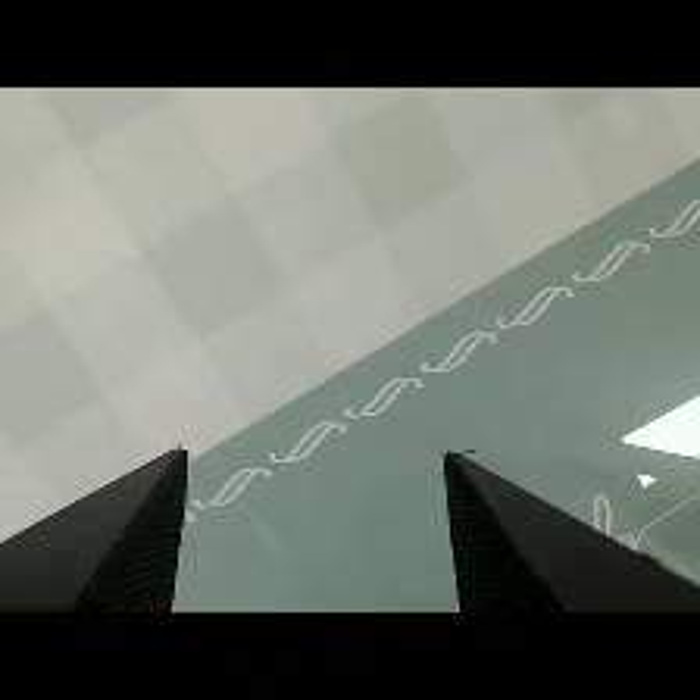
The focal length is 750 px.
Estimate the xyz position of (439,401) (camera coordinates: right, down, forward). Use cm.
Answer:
(4.5, 1.6, 30.3)

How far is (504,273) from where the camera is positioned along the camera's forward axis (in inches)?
11.59

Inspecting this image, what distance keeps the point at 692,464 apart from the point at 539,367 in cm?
8.8

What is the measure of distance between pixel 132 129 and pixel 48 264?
56mm

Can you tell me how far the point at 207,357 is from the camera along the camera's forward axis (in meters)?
0.283

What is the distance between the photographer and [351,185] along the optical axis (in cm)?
27.6

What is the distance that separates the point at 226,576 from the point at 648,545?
18.7cm

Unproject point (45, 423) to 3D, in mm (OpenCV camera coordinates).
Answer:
(-105, 23, 279)

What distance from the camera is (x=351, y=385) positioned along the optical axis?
294 mm

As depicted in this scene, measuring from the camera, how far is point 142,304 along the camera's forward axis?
0.274m

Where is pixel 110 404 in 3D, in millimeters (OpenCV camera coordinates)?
(-81, 16, 281)

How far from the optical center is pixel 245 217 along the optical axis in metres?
0.273

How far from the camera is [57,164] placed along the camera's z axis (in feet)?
0.850

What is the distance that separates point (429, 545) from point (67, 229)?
191 mm

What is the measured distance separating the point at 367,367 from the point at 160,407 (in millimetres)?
81

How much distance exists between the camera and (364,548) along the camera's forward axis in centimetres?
31.2

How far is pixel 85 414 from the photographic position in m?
0.281

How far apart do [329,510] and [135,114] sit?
6.60 inches
